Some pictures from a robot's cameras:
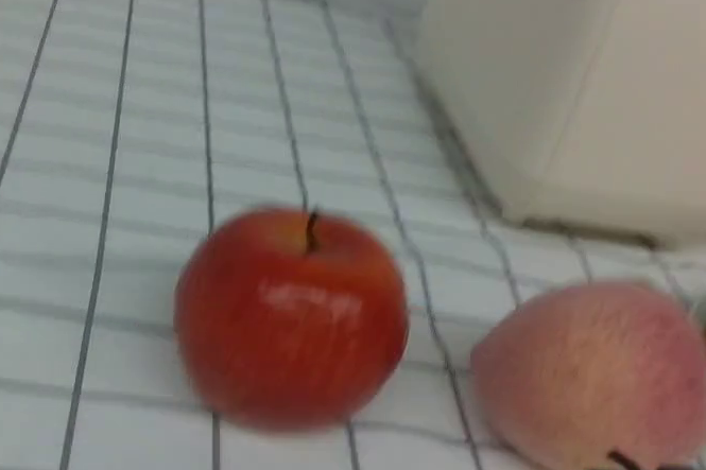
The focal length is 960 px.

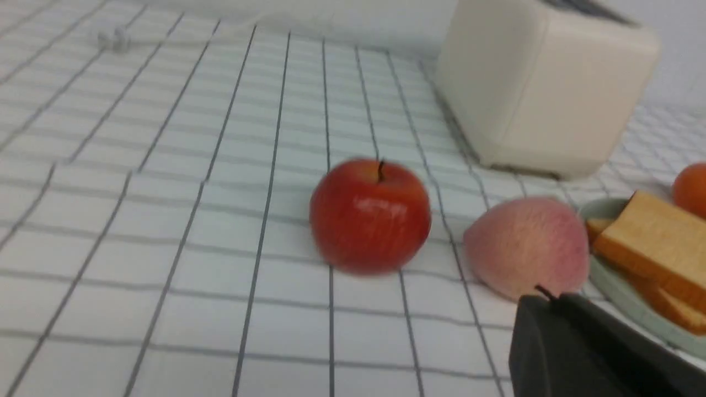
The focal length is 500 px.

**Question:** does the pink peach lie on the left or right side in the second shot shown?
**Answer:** right

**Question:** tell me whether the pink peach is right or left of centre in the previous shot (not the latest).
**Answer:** right

